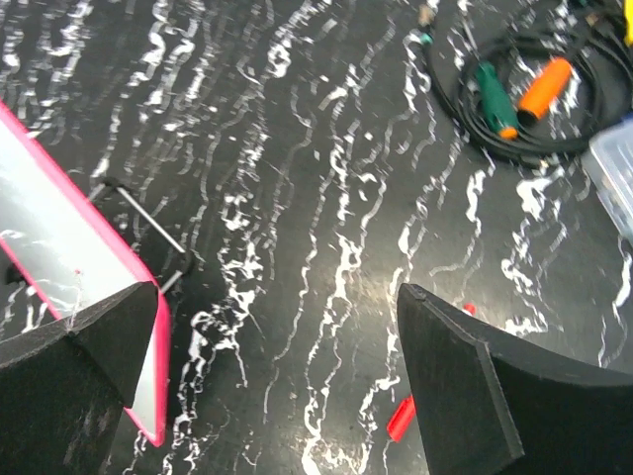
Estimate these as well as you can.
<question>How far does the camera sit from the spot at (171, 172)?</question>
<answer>495 millimeters</answer>
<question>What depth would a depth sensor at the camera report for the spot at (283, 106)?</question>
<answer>495 millimeters</answer>
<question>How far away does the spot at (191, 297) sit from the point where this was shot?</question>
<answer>455 millimeters</answer>
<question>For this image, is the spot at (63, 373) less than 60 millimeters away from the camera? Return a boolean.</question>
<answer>false</answer>
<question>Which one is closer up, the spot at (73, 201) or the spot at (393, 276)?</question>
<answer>the spot at (73, 201)</answer>
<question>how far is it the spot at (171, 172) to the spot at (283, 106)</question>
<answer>151 millimeters</answer>
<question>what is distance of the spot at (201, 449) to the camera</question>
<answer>415 millimeters</answer>
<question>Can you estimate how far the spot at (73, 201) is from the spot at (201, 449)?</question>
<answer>304 millimeters</answer>
